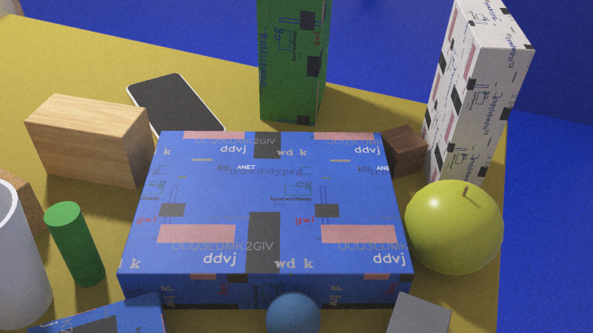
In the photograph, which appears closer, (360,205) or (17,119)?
(360,205)

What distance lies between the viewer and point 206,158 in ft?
1.399

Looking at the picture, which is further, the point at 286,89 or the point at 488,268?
the point at 286,89

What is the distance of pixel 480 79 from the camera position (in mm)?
365

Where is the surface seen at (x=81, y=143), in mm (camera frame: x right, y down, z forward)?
(-197, -21, 432)

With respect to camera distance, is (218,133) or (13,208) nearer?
(13,208)

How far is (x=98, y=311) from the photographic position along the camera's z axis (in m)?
0.331

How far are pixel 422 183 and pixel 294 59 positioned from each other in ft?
0.599

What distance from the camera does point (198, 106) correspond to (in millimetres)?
553

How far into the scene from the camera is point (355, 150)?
44.0 centimetres

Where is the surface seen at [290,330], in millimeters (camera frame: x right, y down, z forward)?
(-4, 111, 321)

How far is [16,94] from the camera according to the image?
22.71 inches

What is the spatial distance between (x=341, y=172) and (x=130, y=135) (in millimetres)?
194

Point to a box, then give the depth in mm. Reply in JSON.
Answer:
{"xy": [473, 90], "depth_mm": 371}

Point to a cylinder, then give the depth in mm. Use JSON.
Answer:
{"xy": [75, 243], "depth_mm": 345}

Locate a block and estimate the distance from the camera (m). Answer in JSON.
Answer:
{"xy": [404, 150], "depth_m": 0.460}

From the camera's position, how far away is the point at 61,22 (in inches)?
81.25

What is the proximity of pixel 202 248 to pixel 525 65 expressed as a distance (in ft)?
0.911

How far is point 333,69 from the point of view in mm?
1834

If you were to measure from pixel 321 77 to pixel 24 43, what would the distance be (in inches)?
17.32
